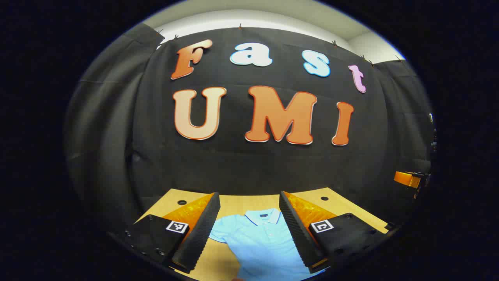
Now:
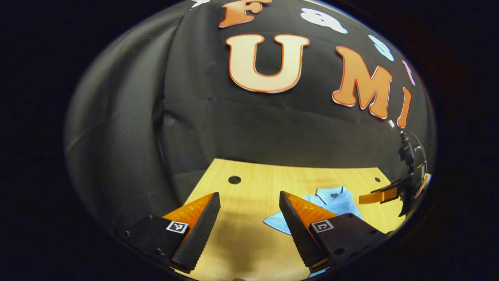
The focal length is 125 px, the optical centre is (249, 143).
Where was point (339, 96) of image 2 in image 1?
[251, 135]
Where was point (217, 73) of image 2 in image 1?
[168, 121]
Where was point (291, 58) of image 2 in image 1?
[212, 110]
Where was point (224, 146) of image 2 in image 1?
[175, 179]
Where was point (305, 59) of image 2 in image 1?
[222, 108]
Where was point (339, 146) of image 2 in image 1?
[264, 175]
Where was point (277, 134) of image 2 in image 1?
[209, 169]
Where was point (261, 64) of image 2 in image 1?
[194, 116]
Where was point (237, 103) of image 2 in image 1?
[180, 147]
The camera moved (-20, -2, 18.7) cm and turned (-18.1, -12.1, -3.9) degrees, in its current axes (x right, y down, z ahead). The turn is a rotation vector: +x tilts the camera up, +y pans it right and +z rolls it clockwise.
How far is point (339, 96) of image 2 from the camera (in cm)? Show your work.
Same point in image 1: (251, 135)
Lens distortion: too large to triangulate
Estimated depth ≈ 36.5 cm
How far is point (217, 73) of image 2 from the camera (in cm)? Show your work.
Same point in image 1: (168, 121)
Lens distortion: too large to triangulate
Estimated depth ≈ 45.2 cm
